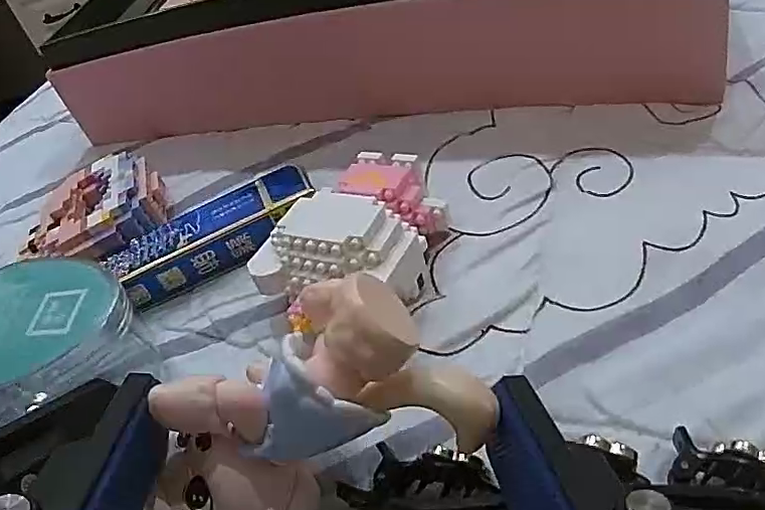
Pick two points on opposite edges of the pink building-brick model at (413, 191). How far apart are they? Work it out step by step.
Physical size ≈ 2.9 cm
Endpoints: (355, 162), (446, 208)
Size in pixels = √((446 - 355)² + (208 - 162)²) = 102 px
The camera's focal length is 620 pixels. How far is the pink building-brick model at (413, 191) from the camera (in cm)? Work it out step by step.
Distance = focal length × physical size / size in pixels = 620 × 2.9 / 102 = 17.6 cm
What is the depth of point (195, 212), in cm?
19.5
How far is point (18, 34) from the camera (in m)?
1.975
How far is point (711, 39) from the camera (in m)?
0.154
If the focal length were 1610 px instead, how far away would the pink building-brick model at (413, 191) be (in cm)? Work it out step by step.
Distance = focal length × physical size / size in pixels = 1610 × 2.9 / 102 = 45.8 cm
